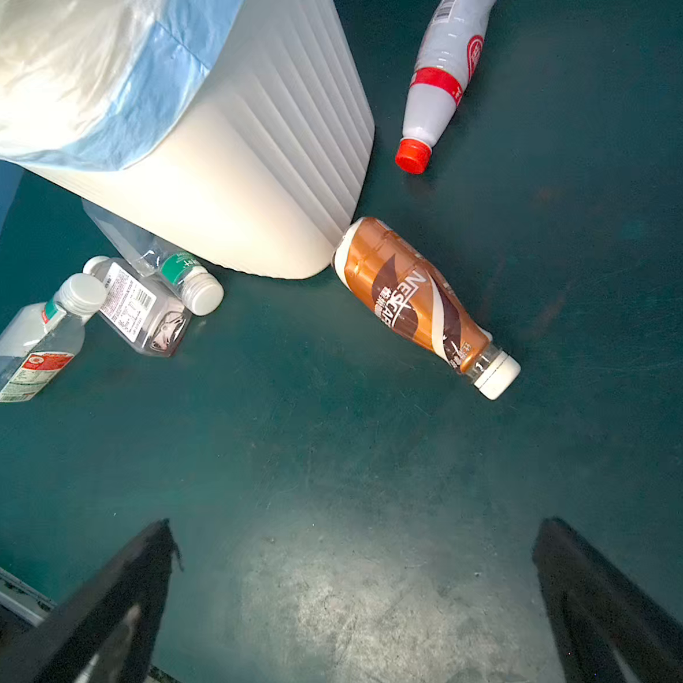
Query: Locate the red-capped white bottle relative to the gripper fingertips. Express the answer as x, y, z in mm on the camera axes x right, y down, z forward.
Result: 91, -270, 246
